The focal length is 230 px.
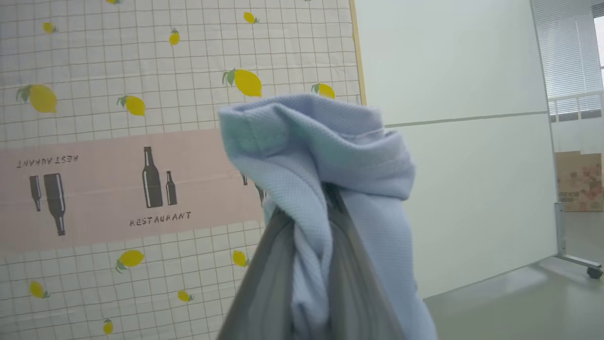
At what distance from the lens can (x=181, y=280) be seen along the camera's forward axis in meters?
0.684

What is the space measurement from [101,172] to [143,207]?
0.505ft

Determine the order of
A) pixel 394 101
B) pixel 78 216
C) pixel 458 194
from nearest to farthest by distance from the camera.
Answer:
pixel 78 216, pixel 394 101, pixel 458 194

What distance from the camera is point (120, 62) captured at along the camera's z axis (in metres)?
0.653

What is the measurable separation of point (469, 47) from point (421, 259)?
3.378 feet

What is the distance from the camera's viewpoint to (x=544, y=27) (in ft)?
3.814

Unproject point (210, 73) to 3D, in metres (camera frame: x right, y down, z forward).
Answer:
(-0.281, -0.269, 0.706)

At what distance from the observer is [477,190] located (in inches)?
43.99

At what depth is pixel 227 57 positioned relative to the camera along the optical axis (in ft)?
2.350

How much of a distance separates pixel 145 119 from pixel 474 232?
1.474m

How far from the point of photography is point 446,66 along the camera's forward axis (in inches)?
41.08

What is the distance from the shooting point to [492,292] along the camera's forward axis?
3.724ft

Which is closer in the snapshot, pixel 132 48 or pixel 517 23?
pixel 132 48

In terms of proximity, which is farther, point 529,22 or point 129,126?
point 529,22

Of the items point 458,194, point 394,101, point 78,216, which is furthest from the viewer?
point 458,194

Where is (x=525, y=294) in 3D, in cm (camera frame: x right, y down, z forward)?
(113.1, 67.5, 108.5)

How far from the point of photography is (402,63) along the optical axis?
99.2 cm

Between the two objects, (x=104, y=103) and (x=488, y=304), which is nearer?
(x=104, y=103)

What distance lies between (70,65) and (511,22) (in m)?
1.880

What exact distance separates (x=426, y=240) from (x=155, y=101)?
1.218 meters

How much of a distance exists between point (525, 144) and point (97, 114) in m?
1.869

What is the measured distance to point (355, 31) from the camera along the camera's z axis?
0.801 metres

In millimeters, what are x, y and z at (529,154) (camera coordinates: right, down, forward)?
(1232, -33, 1190)
